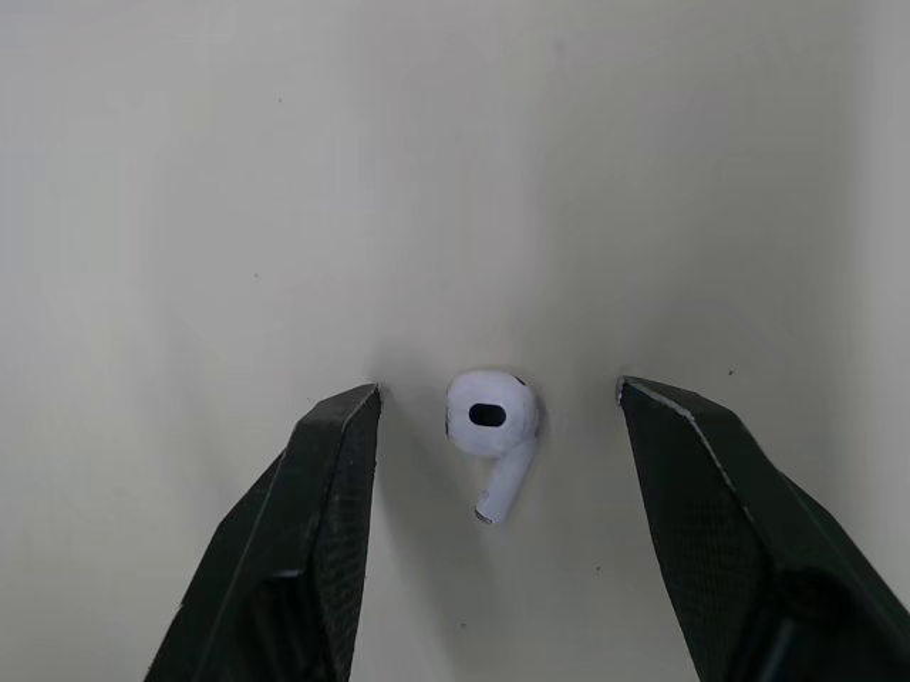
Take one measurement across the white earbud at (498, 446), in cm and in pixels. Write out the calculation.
Actual span: about 1.4 cm
Edges: (458, 446), (535, 446)
Span in pixels = 535 - 458 = 77 px
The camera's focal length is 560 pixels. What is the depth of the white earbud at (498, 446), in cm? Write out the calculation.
Distance from the camera = focal length * actual span / span in pixels = 560 * 1.4 / 77 = 10.2 cm
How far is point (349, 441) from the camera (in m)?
0.078
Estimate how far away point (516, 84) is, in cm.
8.7
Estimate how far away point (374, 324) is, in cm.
10.0
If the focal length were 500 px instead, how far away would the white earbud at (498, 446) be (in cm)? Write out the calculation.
Distance from the camera = focal length * actual span / span in pixels = 500 * 1.4 / 77 = 9.1 cm
